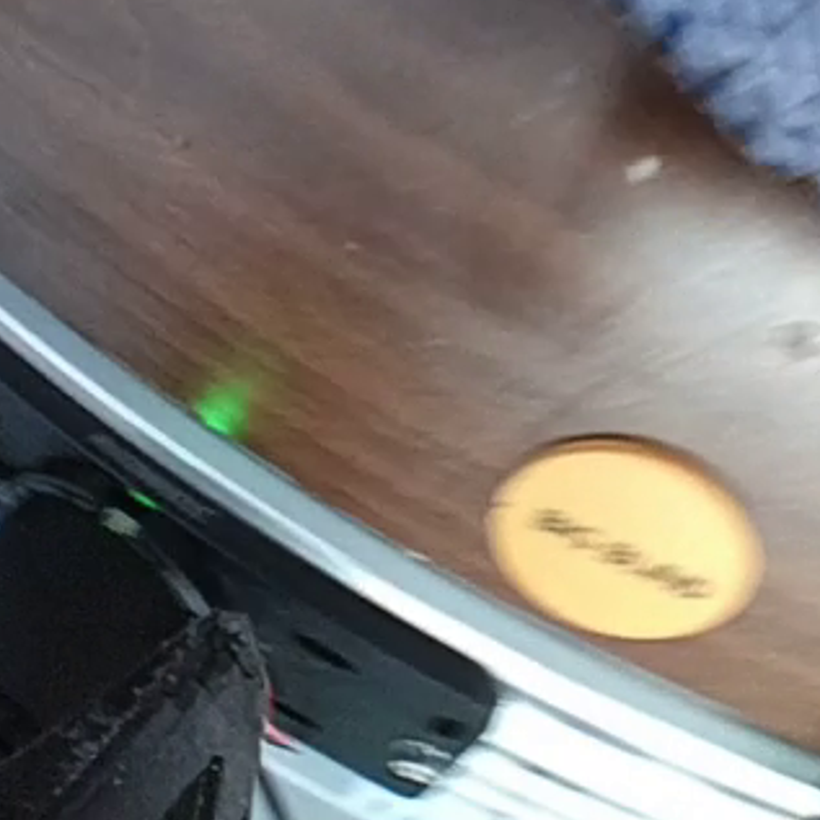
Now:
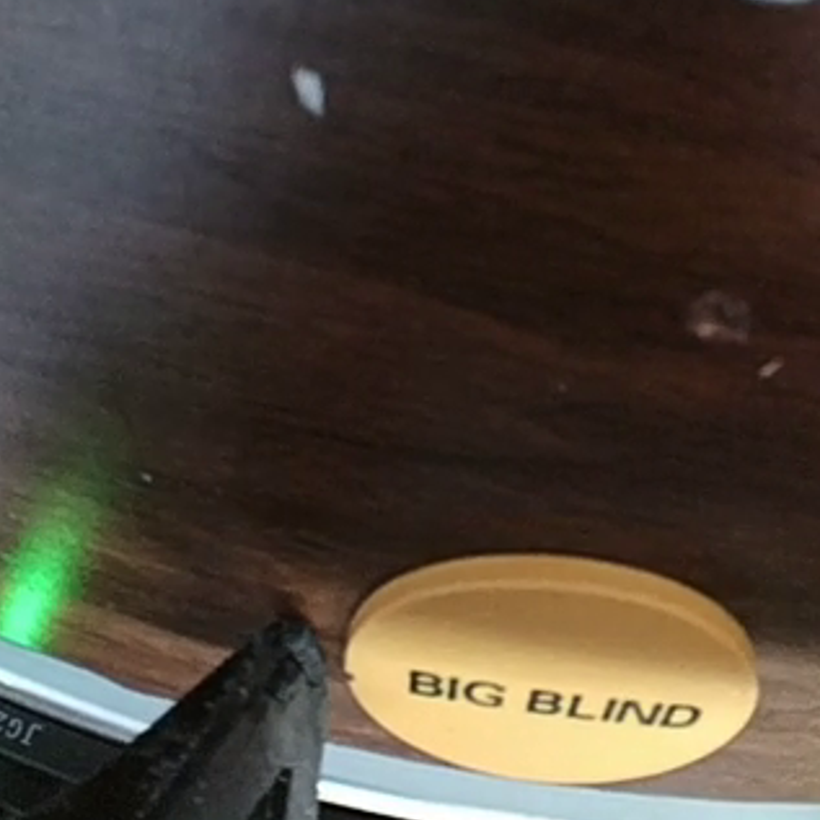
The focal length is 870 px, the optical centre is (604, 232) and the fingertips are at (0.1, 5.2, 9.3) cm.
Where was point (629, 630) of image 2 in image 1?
[692, 511]
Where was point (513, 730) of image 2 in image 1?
[584, 572]
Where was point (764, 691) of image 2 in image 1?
[757, 590]
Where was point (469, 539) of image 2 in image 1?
[620, 427]
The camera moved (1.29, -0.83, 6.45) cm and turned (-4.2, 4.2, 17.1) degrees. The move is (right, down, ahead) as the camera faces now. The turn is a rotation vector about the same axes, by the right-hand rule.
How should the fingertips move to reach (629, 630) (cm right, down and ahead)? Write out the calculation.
In image 1: (692, 511)
Lens distortion: large, but it mostly cancels out here
Without the rotation = (692, 511) rotated by (4.2, -4.2, -17.1) degrees = (694, 414)
Shift in y = 414 - 630 = -216 px
Pixels from centre = 414 - 232 = 182 px
Depth = (focal length · move down - pixels from centre · move ahead) / shift = (870 · (-0.83) - 182 · 6.45) / (-216) = (-722.1 - 1173.9) / (-216) = -1896 / (-216) = 8.8 cm
Right of the camera ≈ 0.3 cm
Down from the camera ≈ 4.3 cm
Offset = (right, down, depth) - fingertips = (0.3, 4.3, 8.8) - (0.1, 5.2, 9.3) = (0.2, -0.9, -0.5) cm
If I closed now, would that point be between the fingertips? maybe
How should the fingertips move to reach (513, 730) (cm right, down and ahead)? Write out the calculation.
In image 1: (584, 572)
Lens distortion: too large to triangulate
Depth by eye ≈ 9.6 cm
Right of the camera ≈ -1.1 cm
Down from the camera ≈ 6.2 cm
Offset = (right, down, depth) - fingertips = (-1.1, 6.2, 9.6) - (0.1, 5.2, 9.3) = (-1.2, 1.0, 0.3) cm
If I closed now, would that point be between the fingertips? yes
